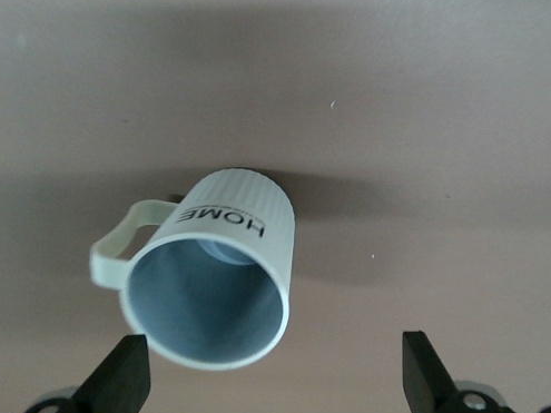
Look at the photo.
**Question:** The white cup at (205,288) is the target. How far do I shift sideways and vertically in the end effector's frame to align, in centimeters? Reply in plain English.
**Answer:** The in-plane displacement from the gripper axis to the white cup at (205,288) amounts to 5.3 centimeters left and 2.3 centimeters down.

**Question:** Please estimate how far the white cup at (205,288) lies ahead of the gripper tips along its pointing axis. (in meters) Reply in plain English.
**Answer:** The fingertips would draw level with the white cup at (205,288) after a forward move of 0.115 meters.

